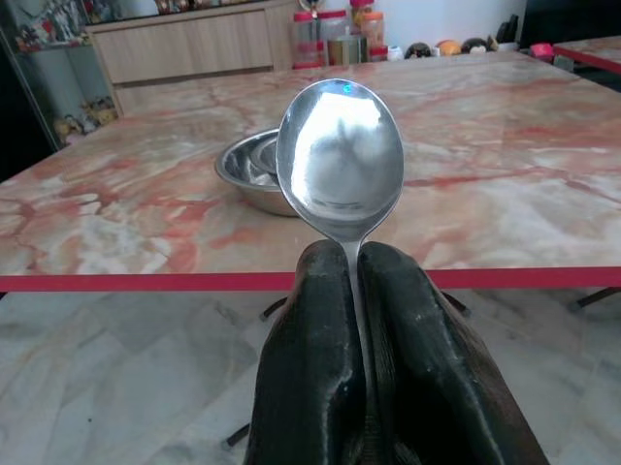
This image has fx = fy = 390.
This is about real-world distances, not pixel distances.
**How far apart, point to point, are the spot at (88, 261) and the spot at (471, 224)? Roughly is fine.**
32 cm

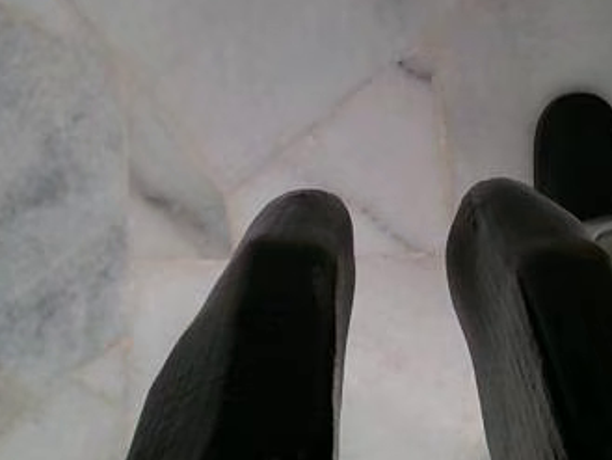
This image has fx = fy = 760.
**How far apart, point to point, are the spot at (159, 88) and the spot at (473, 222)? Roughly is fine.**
64 cm

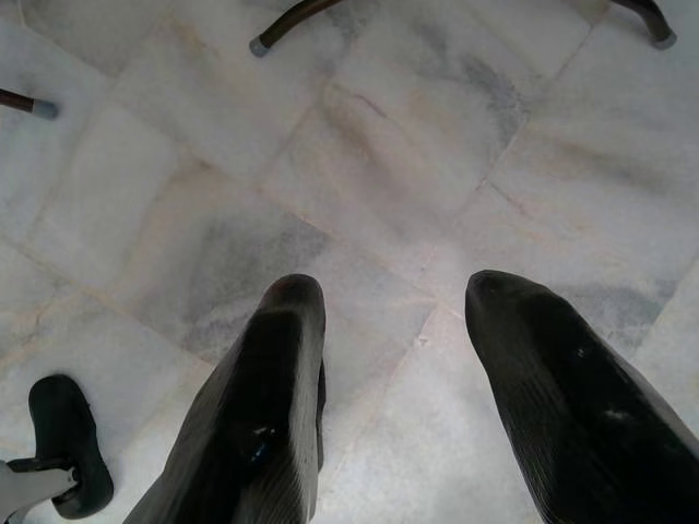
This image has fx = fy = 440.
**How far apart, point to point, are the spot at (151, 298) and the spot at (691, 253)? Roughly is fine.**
81 cm

